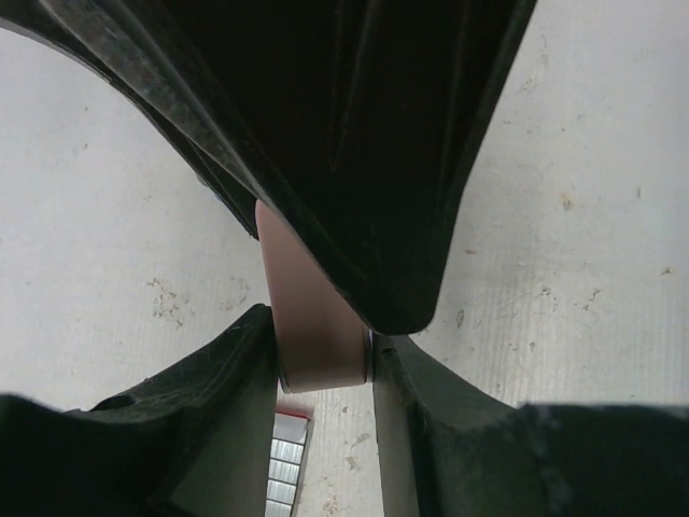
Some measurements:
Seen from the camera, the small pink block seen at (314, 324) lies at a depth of 11.5 centimetres.
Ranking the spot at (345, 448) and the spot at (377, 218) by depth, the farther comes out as the spot at (345, 448).
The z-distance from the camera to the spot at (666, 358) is 27.6 centimetres.
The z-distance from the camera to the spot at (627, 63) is 29.0 centimetres.
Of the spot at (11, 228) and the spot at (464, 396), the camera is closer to the spot at (464, 396).
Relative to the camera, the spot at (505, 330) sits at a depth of 28.7 centimetres.
